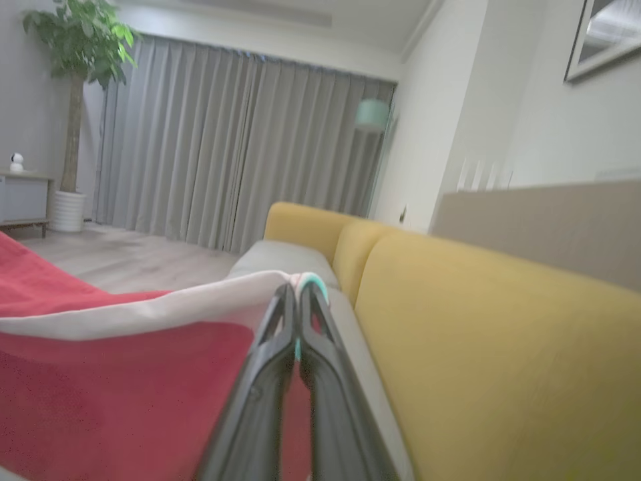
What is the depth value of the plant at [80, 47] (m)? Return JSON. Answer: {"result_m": 2.587}
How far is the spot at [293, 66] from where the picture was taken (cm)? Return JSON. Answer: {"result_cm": 354.4}
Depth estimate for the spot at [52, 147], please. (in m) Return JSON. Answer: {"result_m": 2.810}
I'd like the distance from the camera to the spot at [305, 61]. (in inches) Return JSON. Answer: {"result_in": 137.0}
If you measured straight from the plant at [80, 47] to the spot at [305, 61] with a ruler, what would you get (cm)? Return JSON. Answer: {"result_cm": 201.1}
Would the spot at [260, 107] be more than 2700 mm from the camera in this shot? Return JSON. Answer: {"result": true}
